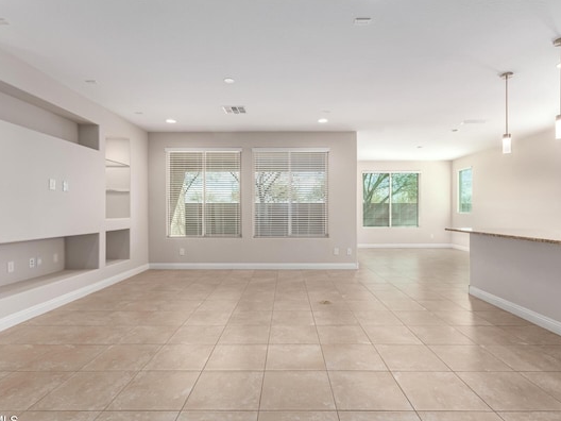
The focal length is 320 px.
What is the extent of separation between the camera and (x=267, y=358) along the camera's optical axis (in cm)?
263

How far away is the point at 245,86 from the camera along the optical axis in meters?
4.22

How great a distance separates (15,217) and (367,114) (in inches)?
199

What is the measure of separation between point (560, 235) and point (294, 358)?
121 inches

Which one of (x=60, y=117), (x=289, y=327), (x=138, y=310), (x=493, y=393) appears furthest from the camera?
(x=60, y=117)

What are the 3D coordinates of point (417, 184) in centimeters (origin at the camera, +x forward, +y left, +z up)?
(1056, -457, 86)

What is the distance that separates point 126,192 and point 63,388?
4.31 meters

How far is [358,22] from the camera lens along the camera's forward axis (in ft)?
9.07

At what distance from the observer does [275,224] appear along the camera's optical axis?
667 centimetres

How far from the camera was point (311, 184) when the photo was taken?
21.8 ft

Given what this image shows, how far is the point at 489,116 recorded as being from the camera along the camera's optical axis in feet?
18.0

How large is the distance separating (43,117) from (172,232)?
3085mm

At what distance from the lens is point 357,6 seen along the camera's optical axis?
2.56m

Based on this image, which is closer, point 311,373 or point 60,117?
point 311,373

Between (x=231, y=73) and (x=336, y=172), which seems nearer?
(x=231, y=73)

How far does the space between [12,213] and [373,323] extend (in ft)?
13.4

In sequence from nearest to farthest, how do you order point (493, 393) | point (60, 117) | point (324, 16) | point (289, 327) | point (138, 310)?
point (493, 393) → point (324, 16) → point (289, 327) → point (138, 310) → point (60, 117)

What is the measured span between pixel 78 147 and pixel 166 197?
7.49ft

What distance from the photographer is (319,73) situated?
150 inches

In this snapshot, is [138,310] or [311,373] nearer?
[311,373]

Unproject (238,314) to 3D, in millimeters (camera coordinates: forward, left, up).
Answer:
(3786, 501, -1244)

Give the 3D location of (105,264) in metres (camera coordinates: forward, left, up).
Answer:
(5.30, 2.92, -0.90)

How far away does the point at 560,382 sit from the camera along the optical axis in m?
2.24
